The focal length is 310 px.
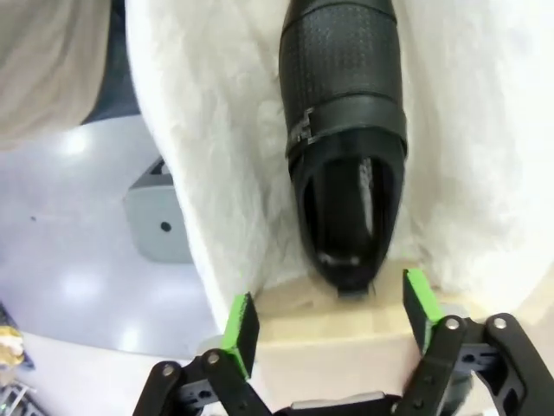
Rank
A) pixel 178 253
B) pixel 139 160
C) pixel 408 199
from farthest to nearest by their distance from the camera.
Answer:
pixel 139 160
pixel 178 253
pixel 408 199

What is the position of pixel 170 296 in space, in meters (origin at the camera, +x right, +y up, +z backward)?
(-0.578, -0.449, -1.584)

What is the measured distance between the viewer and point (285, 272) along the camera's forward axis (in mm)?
282

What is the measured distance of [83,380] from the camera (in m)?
2.170

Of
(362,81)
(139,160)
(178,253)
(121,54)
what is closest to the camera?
(362,81)

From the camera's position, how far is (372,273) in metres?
0.218

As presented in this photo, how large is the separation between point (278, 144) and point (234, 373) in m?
0.213

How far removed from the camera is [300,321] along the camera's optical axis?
0.746ft

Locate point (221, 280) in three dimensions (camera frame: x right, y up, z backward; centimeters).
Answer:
(-3.9, -4.5, -20.6)

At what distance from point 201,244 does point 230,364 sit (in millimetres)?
110

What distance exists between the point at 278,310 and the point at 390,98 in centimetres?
17.4

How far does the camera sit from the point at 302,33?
0.180m

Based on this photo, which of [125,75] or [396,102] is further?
[125,75]

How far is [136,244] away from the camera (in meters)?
0.940

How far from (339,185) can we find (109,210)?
1483 mm

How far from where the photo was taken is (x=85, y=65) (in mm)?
309

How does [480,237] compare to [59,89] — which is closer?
[480,237]

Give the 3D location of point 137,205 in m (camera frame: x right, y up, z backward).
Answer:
(-0.424, 0.022, -0.879)

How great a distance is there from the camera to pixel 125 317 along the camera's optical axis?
1722 mm

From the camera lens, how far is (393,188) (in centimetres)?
18.8

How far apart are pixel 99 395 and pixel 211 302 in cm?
305.5

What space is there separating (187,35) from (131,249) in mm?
1518

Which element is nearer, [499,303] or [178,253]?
[499,303]
